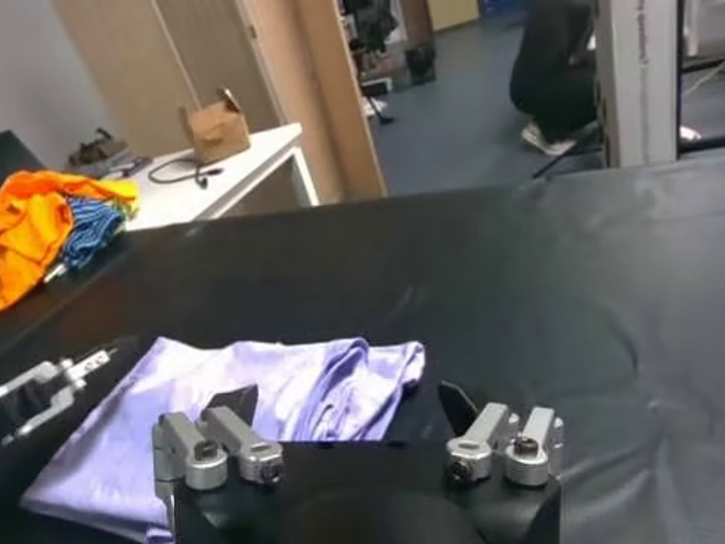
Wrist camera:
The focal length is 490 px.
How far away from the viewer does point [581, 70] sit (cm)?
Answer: Roughly 239.9 centimeters from the viewpoint.
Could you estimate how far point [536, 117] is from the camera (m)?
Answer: Point [536, 117] sits about 2.616 meters away.
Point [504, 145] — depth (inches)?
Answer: I'd say 118.3 inches.
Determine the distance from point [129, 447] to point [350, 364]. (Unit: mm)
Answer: About 181 millimeters.
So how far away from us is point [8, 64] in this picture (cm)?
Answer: Estimated at 322.3 centimeters.
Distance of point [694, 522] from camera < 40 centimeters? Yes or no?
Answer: Yes
